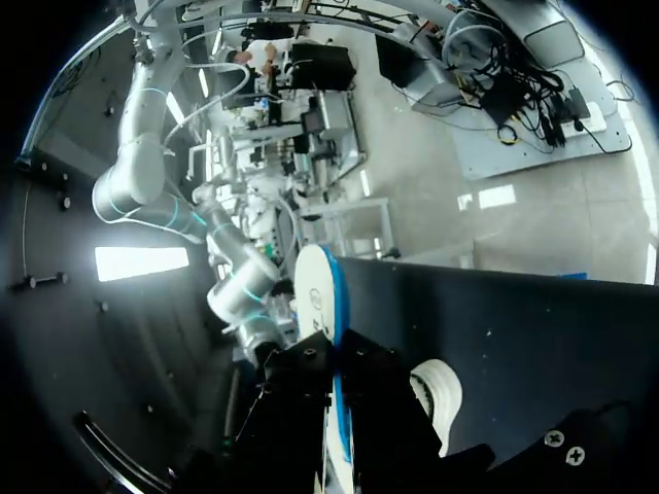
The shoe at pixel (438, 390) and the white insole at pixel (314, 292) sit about 0.19m from each other.
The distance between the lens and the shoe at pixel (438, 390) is 0.19m.
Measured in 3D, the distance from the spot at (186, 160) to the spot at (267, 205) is 2.27m.
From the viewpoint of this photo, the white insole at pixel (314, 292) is 0.12m away.
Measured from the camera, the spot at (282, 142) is 3.37m away.
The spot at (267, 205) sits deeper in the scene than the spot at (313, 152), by 2.76m.
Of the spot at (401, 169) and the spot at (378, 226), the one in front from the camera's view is the spot at (401, 169).
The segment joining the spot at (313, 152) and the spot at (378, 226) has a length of 1.07m.
